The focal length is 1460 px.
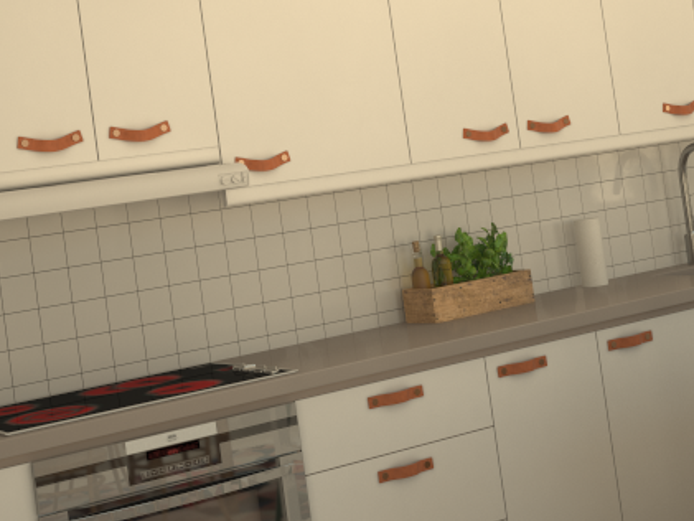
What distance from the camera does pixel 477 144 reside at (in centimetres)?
431

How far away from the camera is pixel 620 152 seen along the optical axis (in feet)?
16.5

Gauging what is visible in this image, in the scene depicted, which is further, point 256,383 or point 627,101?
point 627,101

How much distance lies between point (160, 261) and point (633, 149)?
1.82 m

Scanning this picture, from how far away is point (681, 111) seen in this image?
472 centimetres

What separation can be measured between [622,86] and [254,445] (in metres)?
1.77

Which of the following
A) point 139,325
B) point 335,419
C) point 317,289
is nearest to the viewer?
point 335,419

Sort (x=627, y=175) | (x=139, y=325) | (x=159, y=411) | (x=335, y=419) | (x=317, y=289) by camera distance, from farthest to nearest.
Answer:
1. (x=627, y=175)
2. (x=317, y=289)
3. (x=139, y=325)
4. (x=335, y=419)
5. (x=159, y=411)

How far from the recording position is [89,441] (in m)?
3.46

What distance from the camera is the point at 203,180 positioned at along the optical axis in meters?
3.68

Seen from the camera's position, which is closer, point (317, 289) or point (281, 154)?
point (281, 154)

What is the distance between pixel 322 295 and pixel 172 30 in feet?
3.31

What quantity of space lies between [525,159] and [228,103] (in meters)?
1.01

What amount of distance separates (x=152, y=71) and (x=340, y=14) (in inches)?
23.8

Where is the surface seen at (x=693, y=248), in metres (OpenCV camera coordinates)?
(1.20, -0.04, 5.07)

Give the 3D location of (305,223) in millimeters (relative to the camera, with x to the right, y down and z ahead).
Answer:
(-123, -112, 4392)

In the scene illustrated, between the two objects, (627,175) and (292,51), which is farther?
(627,175)

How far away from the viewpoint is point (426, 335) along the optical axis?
13.5 feet

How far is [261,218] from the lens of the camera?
170 inches

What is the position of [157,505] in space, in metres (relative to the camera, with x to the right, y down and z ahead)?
(-0.44, 0.57, 3.49)

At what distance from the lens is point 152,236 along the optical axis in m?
4.14

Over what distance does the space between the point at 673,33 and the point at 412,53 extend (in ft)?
3.40

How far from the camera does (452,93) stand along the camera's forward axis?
4273 millimetres
